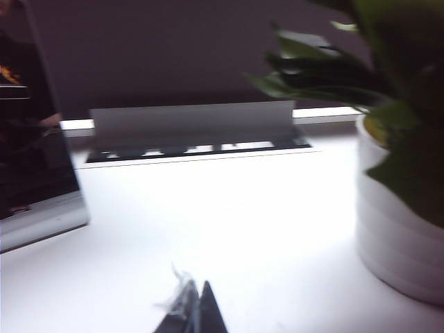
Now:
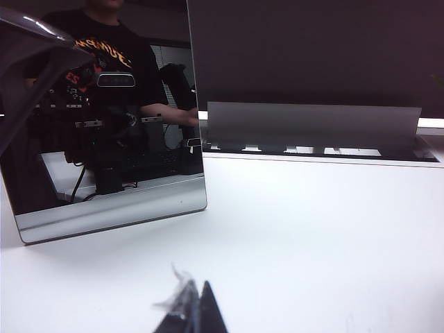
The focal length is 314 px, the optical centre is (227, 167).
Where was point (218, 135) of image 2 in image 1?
[107, 143]
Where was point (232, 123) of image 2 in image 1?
[121, 129]
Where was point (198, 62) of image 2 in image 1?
[74, 68]
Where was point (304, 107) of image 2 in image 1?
[191, 107]
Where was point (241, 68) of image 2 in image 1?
[123, 72]
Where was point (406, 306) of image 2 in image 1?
[279, 280]
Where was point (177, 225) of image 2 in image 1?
[55, 246]
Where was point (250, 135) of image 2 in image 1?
[145, 140]
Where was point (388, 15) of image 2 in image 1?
[255, 17]
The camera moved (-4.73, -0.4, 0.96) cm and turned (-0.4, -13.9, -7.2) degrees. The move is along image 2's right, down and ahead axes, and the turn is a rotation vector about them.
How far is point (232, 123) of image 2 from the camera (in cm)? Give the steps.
In image 1: (121, 129)
Lens distortion: small
With the camera's turn undone = (121, 129) rotated by (0.4, 13.9, 7.2) degrees = (206, 121)
Disparity in x = 206 − 232 = -26 px
Pixels from centre = 206 − 227 = -21 px
Depth = (focal length × move right − pixels from centre × move ahead) / disparity = (314 × (-4.73) − (-21) × 0.96) / (-26) = (-1485.22 − (-20.16)) / (-26) = -1465.06 / (-26) = 56.3 cm
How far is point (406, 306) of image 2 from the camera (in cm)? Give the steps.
In image 1: (279, 280)
Lens distortion: small
With the camera's turn undone = (279, 280) rotated by (0.4, 13.9, 7.2) degrees = (346, 296)
Disparity in x = 346 − 406 = -60 px
Pixels from centre = 346 − 227 = 119 px
Depth = (focal length × move right − pixels from centre × move ahead) / disparity = (314 × (-4.73) − 119 × 0.96) / (-60) = (-1485.22 − 114.24) / (-60) = -1599.46 / (-60) = 26.7 cm
